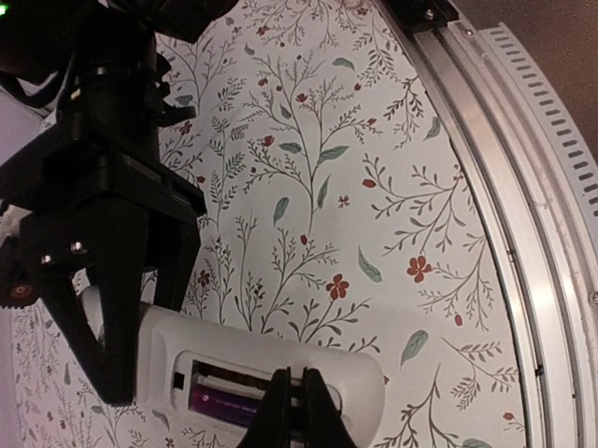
Measured against the claw, the purple battery lies left.
Seen from the camera, the purple battery lies at a depth of 10 centimetres.
